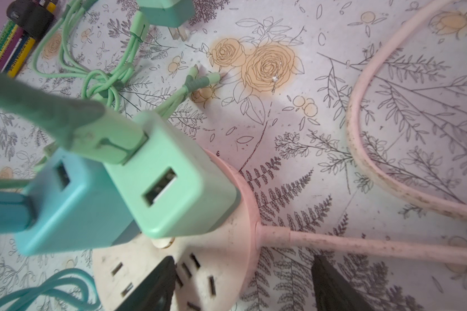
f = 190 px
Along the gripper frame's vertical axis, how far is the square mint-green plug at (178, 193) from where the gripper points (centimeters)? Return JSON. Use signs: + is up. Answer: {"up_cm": 4.8}
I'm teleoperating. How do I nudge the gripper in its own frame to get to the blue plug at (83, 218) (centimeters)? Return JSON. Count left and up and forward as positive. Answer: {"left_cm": 6.3, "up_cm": 3.5, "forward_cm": -0.4}
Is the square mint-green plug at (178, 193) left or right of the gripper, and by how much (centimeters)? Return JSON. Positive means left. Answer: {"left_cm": 2.2}
